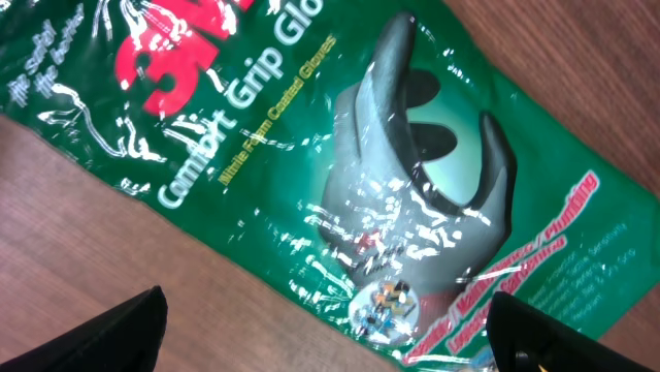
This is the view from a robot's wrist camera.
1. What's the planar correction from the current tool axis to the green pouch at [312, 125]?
Left by 0.006 m, up by 0.039 m
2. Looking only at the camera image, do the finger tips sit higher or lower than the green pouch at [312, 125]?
Lower
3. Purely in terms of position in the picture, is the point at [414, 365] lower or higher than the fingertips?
Lower
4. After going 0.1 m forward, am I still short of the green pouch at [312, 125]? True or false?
False
